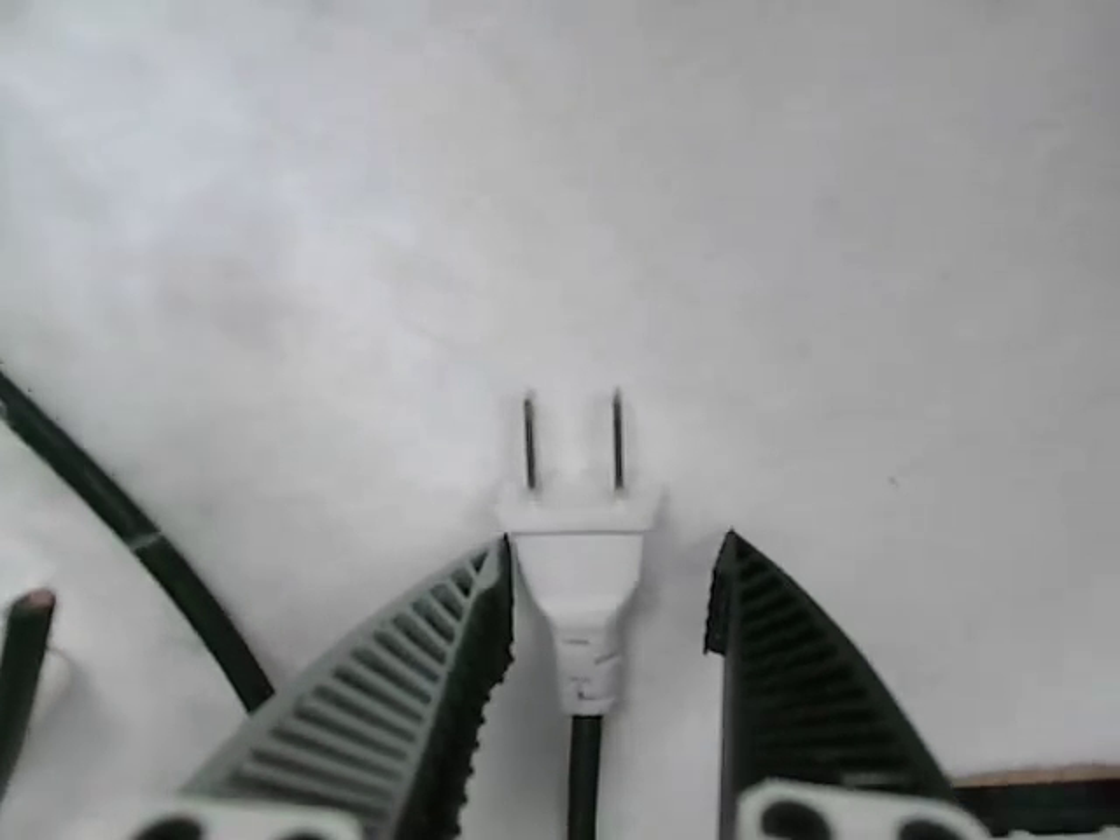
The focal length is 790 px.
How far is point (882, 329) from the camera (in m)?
0.115
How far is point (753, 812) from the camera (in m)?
0.074
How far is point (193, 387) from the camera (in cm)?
12.7
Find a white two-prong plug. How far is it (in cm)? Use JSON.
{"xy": [578, 538], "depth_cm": 12.8}
